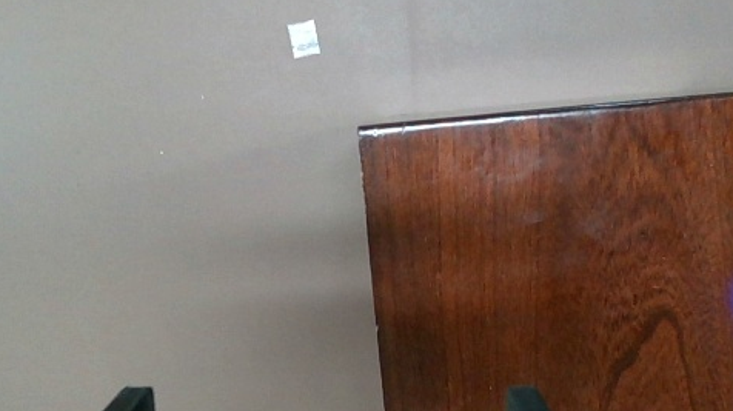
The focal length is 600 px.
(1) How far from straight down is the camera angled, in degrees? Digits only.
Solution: 10
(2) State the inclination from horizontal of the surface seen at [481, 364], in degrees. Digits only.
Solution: 0
